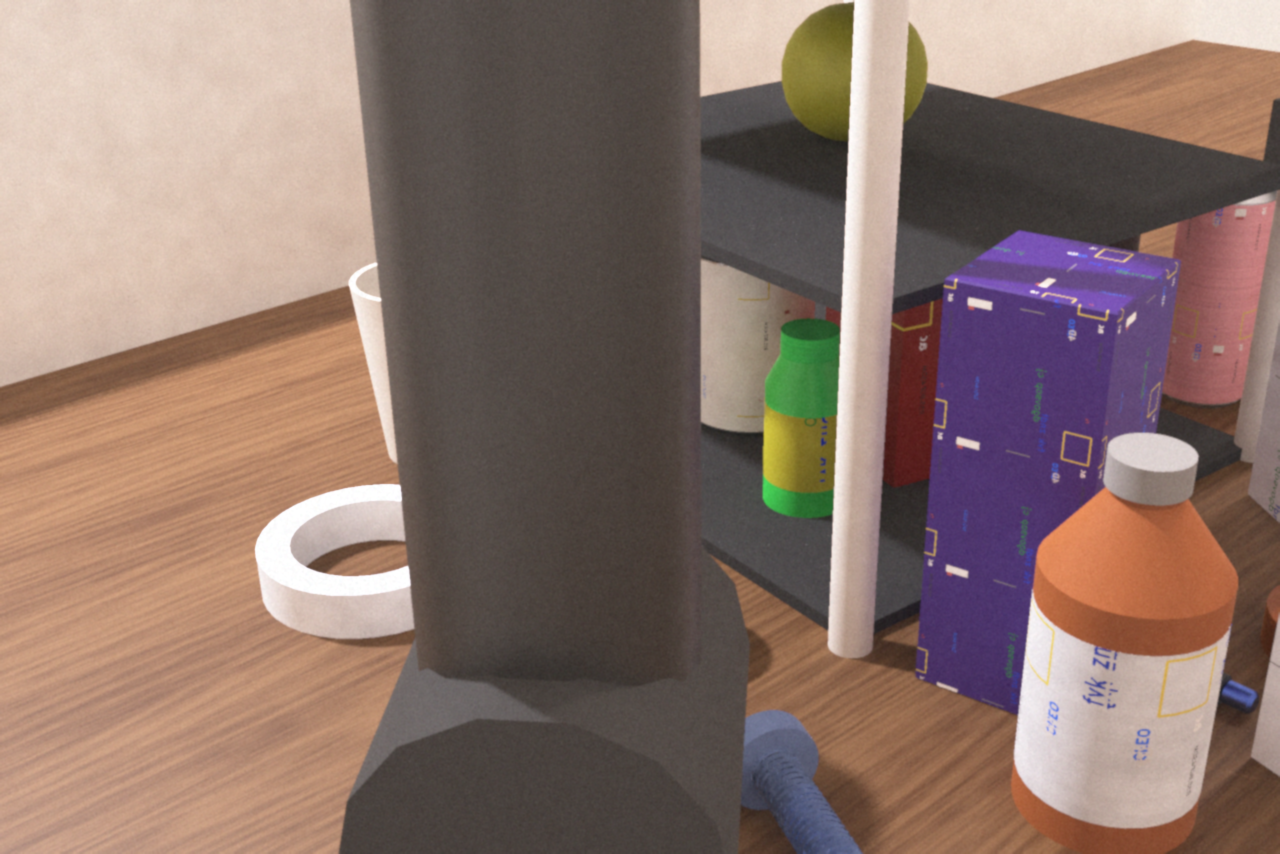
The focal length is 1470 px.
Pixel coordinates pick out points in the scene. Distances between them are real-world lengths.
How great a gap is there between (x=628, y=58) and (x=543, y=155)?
26mm

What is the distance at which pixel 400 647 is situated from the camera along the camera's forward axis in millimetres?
683

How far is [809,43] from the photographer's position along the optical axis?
799 mm

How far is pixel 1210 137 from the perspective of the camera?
1.451 metres

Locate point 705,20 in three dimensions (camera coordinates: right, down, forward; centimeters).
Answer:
(5.7, -35.5, 128.9)

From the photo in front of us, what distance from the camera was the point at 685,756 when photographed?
0.353 m

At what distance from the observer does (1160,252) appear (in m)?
1.151

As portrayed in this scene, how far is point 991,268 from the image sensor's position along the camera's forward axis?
0.579 m

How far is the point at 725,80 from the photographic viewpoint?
4.359 ft

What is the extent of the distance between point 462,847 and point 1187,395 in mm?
665

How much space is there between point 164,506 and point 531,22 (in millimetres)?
591

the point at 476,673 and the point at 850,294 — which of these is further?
the point at 850,294

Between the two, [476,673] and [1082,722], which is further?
[1082,722]

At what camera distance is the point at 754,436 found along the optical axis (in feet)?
2.814

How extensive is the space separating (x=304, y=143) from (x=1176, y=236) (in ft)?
1.955

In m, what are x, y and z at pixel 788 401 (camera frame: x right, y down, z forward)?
(0.075, -0.013, 0.745)

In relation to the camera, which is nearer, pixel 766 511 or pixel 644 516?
pixel 644 516
